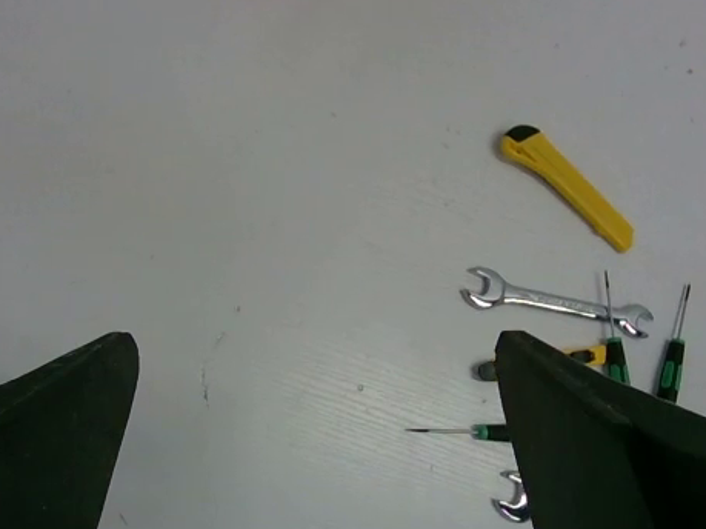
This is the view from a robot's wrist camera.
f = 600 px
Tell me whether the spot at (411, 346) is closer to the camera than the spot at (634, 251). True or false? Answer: True.
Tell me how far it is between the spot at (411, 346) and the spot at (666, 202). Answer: Around 25.1 centimeters.
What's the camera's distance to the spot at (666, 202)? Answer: Around 48.3 centimeters.
